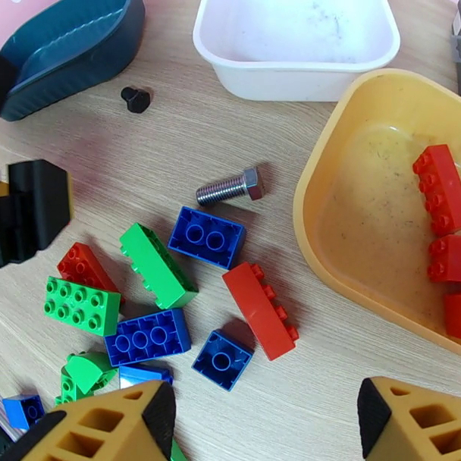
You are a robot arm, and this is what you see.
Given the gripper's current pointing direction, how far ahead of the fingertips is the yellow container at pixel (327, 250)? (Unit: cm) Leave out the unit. 14.1
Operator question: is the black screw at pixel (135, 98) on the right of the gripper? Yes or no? no
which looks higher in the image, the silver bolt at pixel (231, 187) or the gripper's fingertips the silver bolt at pixel (231, 187)
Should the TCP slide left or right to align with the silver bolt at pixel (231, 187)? left
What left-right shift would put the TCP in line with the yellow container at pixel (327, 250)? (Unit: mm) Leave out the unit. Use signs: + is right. 46
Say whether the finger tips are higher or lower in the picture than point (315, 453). higher
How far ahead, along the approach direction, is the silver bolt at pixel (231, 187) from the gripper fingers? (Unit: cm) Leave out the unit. 16.4
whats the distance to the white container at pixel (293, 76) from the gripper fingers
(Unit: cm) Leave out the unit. 20.2
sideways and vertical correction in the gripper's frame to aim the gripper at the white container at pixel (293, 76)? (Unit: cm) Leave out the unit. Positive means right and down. (2.0, -9.3)
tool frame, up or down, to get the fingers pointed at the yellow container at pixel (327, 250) down
